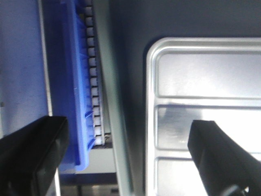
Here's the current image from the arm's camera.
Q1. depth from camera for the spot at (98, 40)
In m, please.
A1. 0.158 m

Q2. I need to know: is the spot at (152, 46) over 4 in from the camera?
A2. yes

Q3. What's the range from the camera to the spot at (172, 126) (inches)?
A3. 6.4 in

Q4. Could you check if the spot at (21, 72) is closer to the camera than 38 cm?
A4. yes

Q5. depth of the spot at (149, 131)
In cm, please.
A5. 16.4 cm

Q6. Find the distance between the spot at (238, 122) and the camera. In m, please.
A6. 0.156 m

